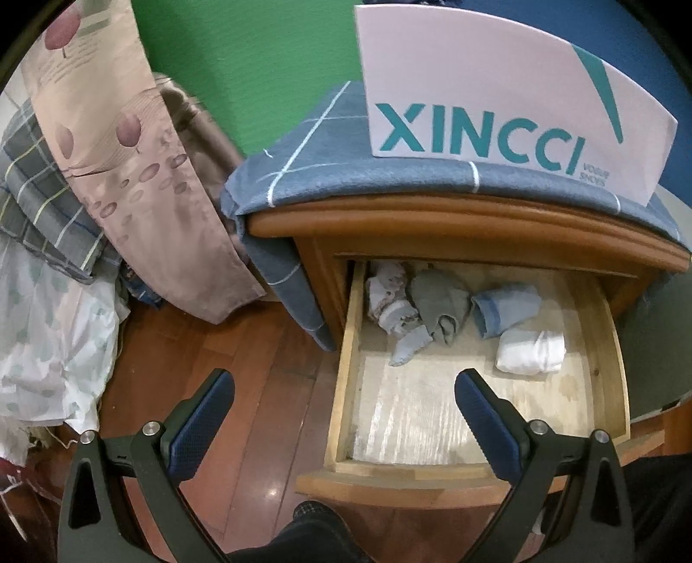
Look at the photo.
Tell me the distance from the viewpoint to point <351, 495>.
Options: 0.14 m | 0.09 m
Answer: 0.14 m
From the camera, how far is point <160, 395>?
Options: 0.88 m | 0.60 m
Answer: 0.60 m
In three-dimensional space, how far apart are point <188, 274> and point <527, 129>?
Options: 0.65 m | 1.26 m
Answer: 0.65 m
Is point <439, 433> nearer the camera than point <527, 129>, or is it the reverse?
Options: point <527, 129> | point <439, 433>
Answer: point <527, 129>
Depth check: which is nearer the camera, point <250, 374> or point <203, 220>?
Options: point <250, 374> | point <203, 220>
Answer: point <203, 220>
Please tell me the depth of point <188, 274> as seen from the camera.
Options: 1.93 m | 1.26 m | 0.83 m | 0.54 m
Answer: 0.54 m
